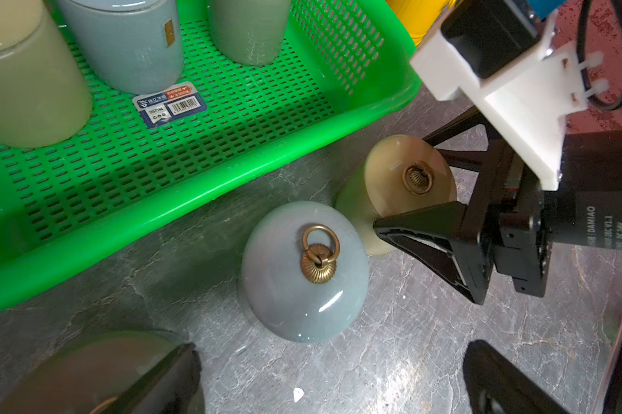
To tow the basket at 44,209 toward the nearer side edge of the picture, do you pull it left? Format: JSON Answer: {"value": "yes"}
Would a gripper entering from the right border of the photo reach the basket at 44,209 sooner than one entering from the left border? Format: JSON Answer: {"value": "no"}
